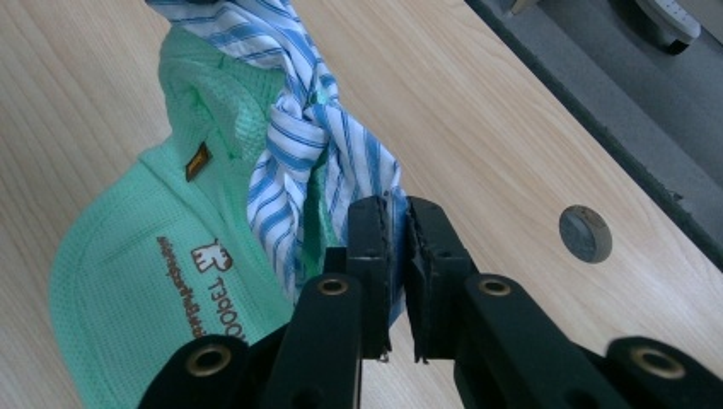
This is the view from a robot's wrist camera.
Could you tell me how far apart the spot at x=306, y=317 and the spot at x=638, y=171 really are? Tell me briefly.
About 130.9 cm, straight-line.
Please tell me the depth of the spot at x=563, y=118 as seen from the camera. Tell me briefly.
About 34.0 cm from the camera.
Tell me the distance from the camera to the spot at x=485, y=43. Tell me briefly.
35.5 cm from the camera.
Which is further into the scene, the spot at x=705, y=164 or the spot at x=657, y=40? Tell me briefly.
I think the spot at x=657, y=40.
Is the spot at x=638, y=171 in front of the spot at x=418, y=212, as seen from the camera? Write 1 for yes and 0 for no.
0
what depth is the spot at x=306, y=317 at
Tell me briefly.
Around 6.1 cm.
